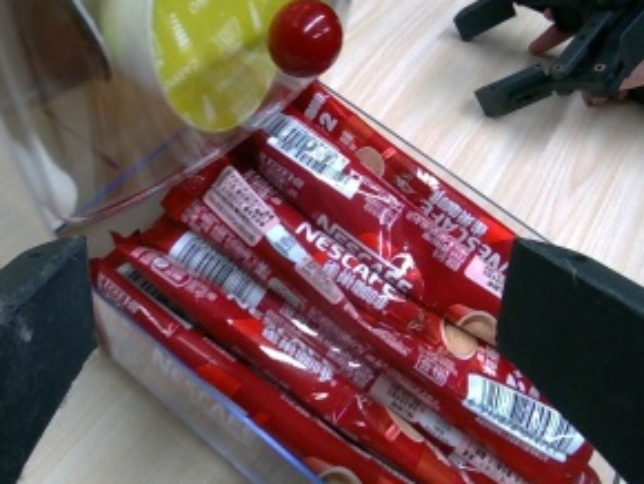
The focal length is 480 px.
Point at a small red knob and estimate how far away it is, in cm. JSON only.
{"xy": [305, 34], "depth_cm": 10.8}
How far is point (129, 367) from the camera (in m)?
0.171
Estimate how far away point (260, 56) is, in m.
0.135
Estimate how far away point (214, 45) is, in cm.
12.0
